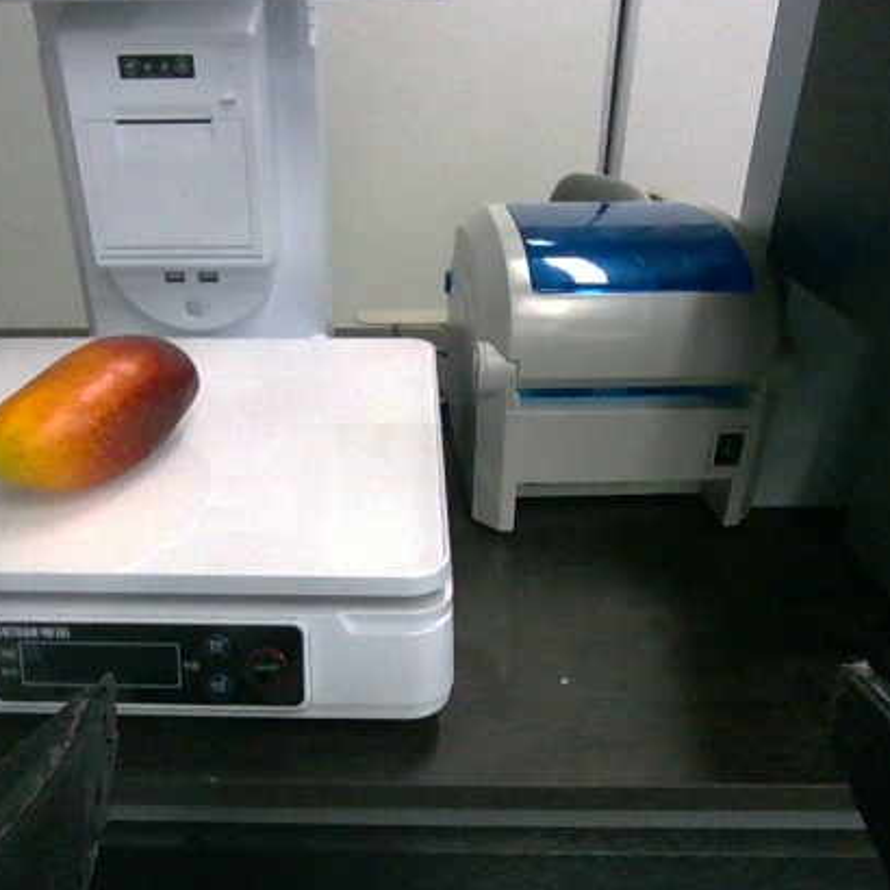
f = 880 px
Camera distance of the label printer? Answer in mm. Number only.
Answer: 481
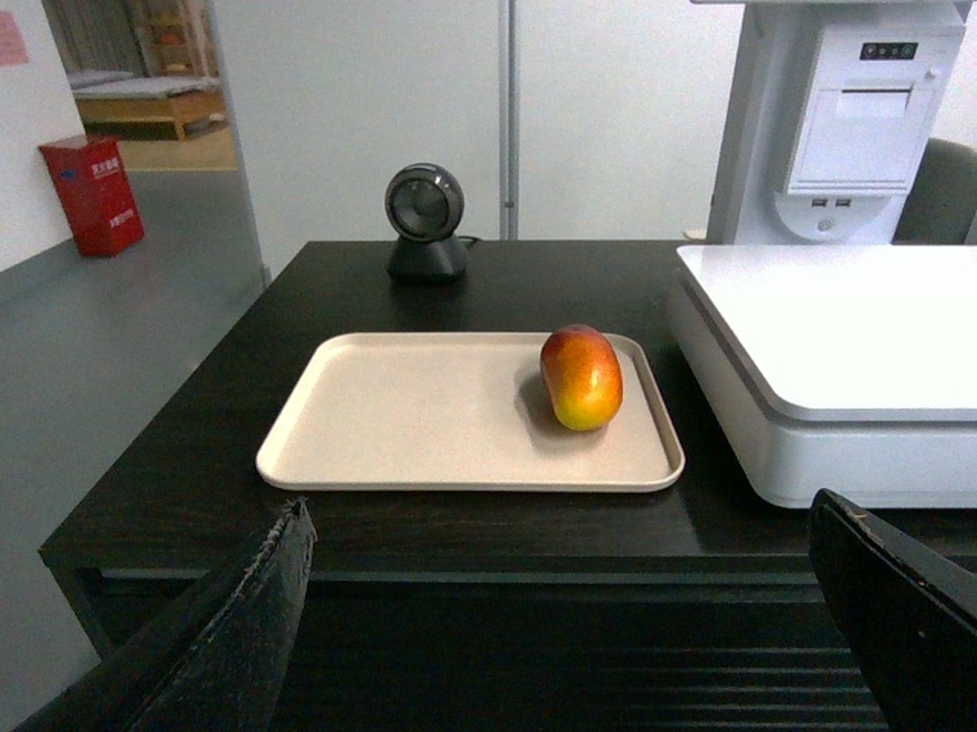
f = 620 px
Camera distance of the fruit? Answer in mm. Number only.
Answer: 463
